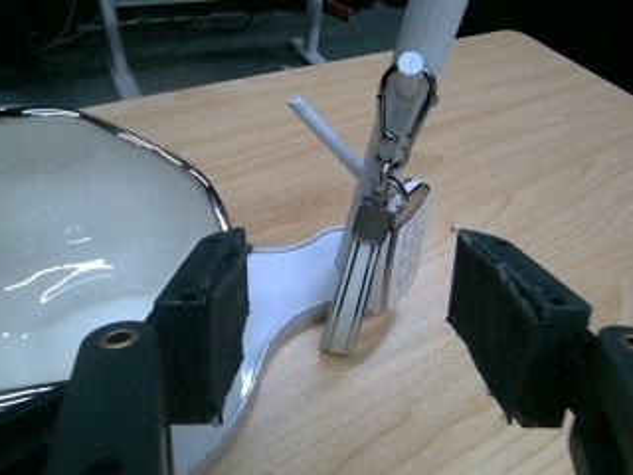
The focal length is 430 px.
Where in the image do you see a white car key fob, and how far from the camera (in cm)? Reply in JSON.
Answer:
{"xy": [378, 268], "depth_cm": 21.2}

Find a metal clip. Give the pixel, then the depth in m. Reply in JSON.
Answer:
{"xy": [404, 109], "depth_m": 0.172}

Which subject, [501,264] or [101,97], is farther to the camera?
[101,97]

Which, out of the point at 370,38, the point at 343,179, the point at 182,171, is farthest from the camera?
the point at 370,38

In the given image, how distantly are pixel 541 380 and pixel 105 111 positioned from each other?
0.374 m

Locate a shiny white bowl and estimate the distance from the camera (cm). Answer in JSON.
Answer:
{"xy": [18, 258], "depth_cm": 19.0}

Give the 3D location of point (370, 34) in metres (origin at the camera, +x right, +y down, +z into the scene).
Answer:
(0.261, -0.974, 2.055)

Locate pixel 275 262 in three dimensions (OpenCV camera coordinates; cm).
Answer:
(-2.5, 1.5, 25.8)

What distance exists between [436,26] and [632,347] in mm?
124

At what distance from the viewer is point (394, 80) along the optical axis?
16.5 cm

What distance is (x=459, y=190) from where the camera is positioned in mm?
344

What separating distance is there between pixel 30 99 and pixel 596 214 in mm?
1631

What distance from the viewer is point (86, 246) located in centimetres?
20.5

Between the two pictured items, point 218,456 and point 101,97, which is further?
point 101,97

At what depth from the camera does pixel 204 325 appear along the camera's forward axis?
7.1 cm

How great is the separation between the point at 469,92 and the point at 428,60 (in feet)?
1.084

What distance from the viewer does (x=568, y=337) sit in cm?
7.1

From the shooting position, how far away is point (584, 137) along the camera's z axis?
42.1 centimetres

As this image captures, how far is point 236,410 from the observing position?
198mm

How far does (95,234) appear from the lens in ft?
0.675
